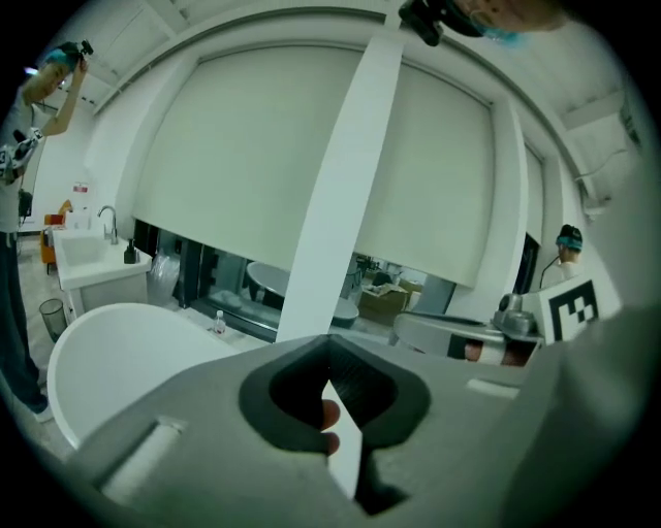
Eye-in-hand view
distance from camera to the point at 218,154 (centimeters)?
64.8
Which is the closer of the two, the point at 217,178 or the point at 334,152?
point at 334,152
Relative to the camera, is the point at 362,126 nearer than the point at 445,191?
Yes
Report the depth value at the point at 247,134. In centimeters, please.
63.5
